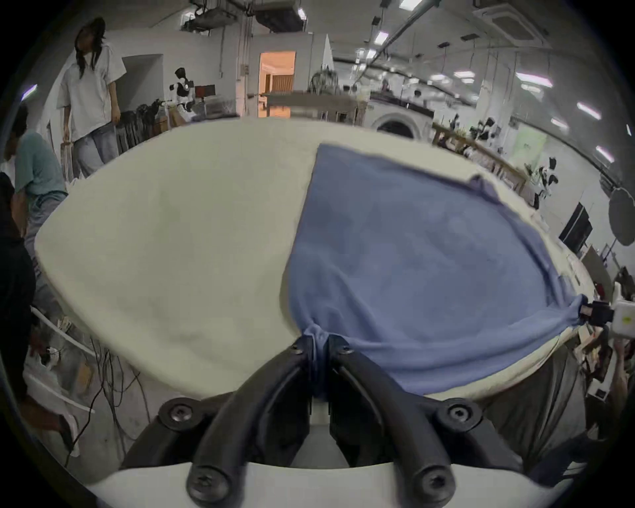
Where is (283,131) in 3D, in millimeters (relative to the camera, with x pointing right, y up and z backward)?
(-117, 425, -557)

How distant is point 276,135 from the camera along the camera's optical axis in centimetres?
50.7

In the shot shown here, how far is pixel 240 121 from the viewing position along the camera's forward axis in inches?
27.81

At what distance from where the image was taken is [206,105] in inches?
133.31

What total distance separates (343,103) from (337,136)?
106.7 cm

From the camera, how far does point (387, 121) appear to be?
123.7 cm

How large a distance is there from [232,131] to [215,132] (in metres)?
0.077

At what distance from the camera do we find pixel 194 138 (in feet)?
1.561

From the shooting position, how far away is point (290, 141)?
1.526 feet

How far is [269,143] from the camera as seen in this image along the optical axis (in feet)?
1.411

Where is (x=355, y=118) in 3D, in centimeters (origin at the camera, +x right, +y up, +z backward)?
(32.3, 116.6, -132.8)

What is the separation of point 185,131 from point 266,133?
444mm

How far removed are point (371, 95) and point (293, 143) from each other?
4.115 ft

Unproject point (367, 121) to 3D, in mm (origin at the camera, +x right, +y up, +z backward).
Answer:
(404, 1089, -1255)

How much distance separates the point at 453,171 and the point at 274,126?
0.735m

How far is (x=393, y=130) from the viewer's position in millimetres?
1295

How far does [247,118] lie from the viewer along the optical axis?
78.3 centimetres
